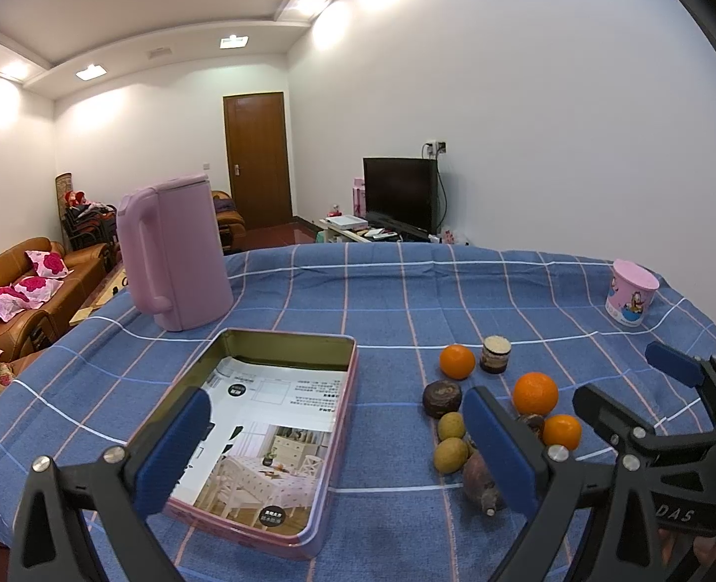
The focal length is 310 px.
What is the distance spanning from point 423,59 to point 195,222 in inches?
74.45

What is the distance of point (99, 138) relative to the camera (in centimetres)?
258.1

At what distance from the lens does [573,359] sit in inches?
12.09

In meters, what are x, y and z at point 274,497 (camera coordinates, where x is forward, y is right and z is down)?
(0.178, -0.058, 0.150)

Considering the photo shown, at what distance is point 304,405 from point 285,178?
4467 millimetres

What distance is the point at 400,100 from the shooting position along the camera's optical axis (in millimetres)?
1831

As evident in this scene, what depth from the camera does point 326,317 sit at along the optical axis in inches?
16.60

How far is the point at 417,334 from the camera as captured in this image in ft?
1.24

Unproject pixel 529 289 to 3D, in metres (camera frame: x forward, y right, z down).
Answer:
(0.459, 0.293, -0.005)

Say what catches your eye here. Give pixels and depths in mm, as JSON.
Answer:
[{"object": "pink kettle", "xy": [171, 255], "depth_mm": 353}]

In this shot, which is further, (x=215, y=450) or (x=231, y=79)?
(x=231, y=79)

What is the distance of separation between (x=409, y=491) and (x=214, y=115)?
14.985 feet

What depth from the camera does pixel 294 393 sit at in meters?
0.28

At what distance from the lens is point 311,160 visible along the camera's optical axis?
11.670 feet

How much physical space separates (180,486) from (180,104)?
14.957 feet

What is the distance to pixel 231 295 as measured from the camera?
1.529 feet

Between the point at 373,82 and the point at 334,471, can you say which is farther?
the point at 373,82

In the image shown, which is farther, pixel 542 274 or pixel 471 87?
pixel 471 87
